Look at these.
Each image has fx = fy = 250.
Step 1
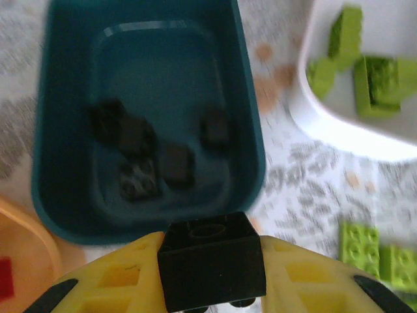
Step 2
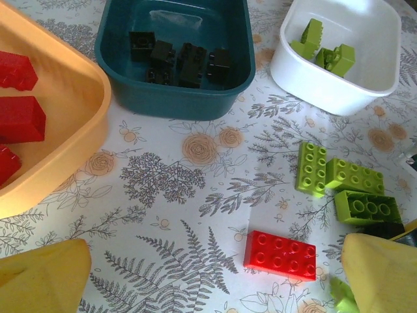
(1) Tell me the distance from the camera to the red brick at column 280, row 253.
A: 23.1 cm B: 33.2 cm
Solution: A
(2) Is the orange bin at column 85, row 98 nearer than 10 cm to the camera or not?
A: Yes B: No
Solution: B
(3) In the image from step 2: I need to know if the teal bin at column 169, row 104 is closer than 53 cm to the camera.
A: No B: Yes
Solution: B
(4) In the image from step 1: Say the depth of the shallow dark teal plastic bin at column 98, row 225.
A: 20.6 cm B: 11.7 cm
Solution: A
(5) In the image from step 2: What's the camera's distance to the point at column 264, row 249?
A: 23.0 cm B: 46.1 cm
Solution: A
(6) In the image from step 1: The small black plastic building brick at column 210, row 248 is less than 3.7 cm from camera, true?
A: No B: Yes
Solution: A
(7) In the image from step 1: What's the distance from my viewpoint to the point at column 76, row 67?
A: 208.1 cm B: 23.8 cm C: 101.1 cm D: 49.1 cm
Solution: B
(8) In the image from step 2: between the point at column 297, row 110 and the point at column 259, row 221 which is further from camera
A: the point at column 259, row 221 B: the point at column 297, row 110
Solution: B
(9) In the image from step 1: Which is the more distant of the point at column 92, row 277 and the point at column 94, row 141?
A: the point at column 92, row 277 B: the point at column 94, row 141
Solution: B
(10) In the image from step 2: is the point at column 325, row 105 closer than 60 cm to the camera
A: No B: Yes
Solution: B
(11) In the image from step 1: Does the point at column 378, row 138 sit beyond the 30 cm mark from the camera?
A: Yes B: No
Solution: B
